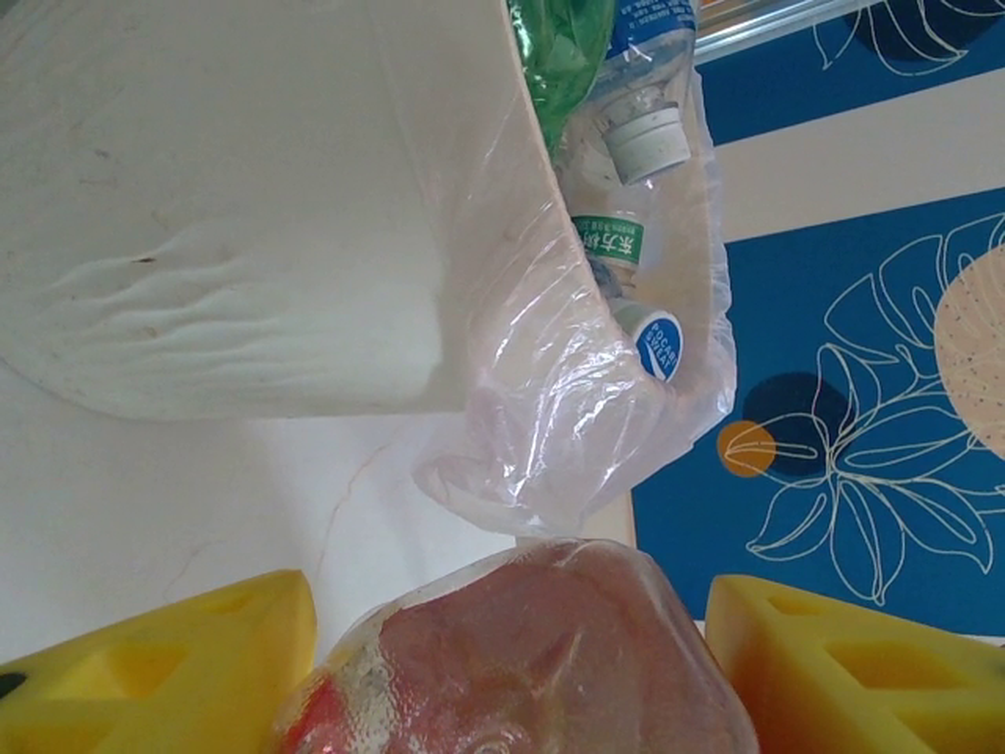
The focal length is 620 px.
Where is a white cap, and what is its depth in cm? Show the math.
Pixel: (647, 145)
Edges: (613, 159), (683, 131)
Span in pixels = sqrt((683 - 613)^2 + (159 - 131)^2) = 75 px
True span ≈ 2.9 cm
Depth = focal length * true span / span in pixels = 620 * 2.9 / 75 = 24.0 cm
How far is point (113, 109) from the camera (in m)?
0.18
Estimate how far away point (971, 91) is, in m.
0.58
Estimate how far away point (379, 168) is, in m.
0.15
